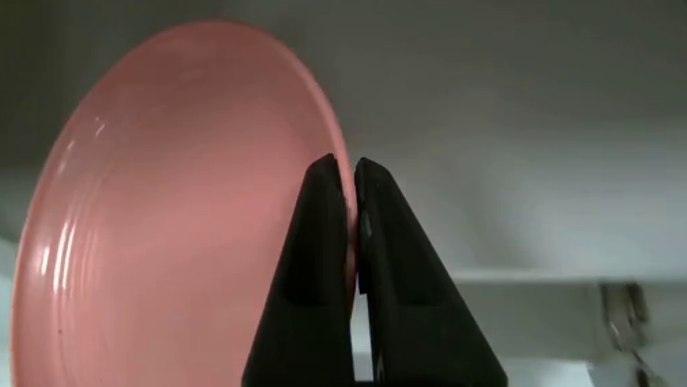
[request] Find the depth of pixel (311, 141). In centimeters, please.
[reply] Somewhere near 13.8 cm.
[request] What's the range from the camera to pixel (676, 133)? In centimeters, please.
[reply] Approximately 23.1 cm.
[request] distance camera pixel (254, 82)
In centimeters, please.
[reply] Around 15.0 cm.
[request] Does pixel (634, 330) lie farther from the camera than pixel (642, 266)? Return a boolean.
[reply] True
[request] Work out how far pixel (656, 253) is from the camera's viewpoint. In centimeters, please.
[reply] Pixel (656, 253) sits about 20.8 cm away.
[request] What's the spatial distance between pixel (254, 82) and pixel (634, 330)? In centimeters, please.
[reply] Best guess: 34.6 cm.
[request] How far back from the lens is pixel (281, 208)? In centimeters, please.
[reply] Its depth is about 14.5 cm.
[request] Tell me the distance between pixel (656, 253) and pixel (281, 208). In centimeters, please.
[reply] Best guess: 17.4 cm.
